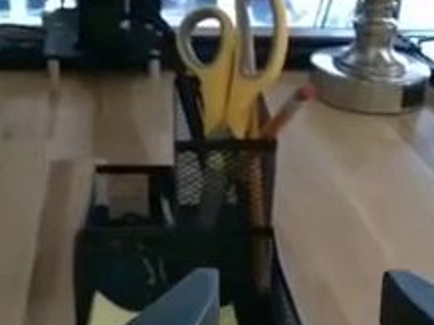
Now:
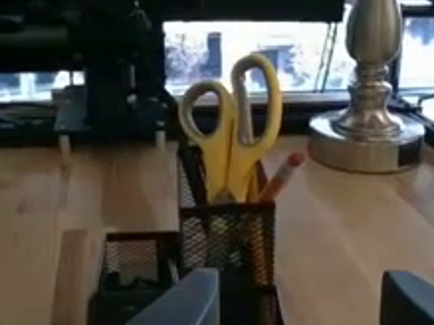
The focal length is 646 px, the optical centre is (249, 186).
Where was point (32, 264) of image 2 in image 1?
[17, 194]
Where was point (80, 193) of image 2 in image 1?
[69, 121]
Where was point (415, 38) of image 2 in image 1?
out of view
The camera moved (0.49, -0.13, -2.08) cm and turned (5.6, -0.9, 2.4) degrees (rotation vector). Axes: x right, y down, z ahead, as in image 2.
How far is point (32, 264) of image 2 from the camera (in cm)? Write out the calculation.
Match in image 1: (17, 194)
Lens distortion: small
Corrected for the turn = (17, 194) rotated by (-5.6, 0.9, -2.4) degrees = (29, 267)
Disparity in x = 29 - 32 = -3 px, too small to triangulate
Depth by eye ~ 48.1 cm
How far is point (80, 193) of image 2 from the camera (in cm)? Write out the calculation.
Match in image 1: (69, 121)
Lens distortion: small
Corrected for the turn = (69, 121) rotated by (-5.6, 0.9, -2.4) degrees = (79, 192)
Disparity in x = 79 - 80 = -1 px, too small to triangulate
Depth by eye ~ 60.5 cm
